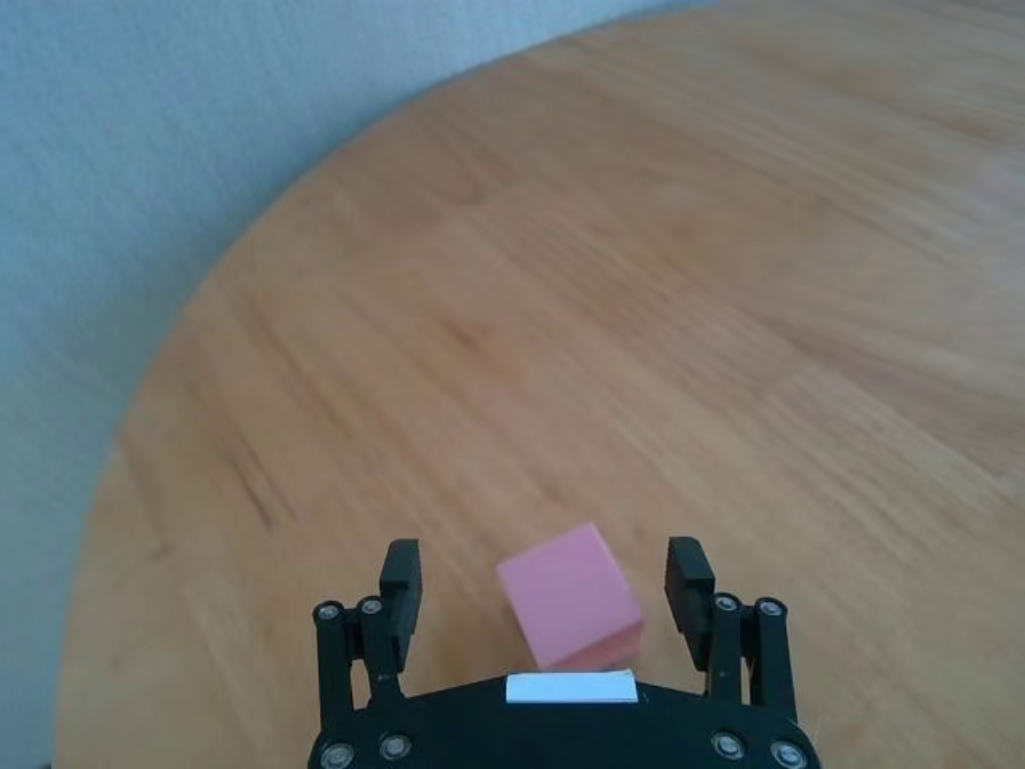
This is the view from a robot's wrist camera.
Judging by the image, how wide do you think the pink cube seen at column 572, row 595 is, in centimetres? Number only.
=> 3.0
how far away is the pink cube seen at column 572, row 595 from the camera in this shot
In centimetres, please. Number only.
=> 16.5
